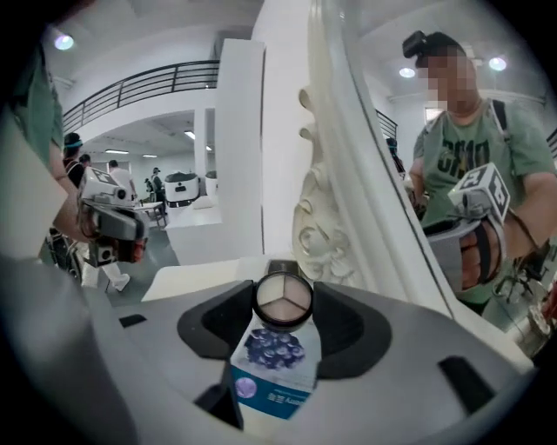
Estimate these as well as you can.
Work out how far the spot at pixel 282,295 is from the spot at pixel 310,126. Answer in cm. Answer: Approx. 21.0 centimetres
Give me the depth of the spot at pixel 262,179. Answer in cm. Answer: Approx. 75.9 centimetres
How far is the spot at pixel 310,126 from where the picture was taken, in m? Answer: Approx. 0.164 metres
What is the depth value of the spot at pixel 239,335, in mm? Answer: Approx. 73 millimetres
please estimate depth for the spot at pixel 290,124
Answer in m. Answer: Approx. 0.322 metres
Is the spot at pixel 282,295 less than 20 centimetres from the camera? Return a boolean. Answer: True
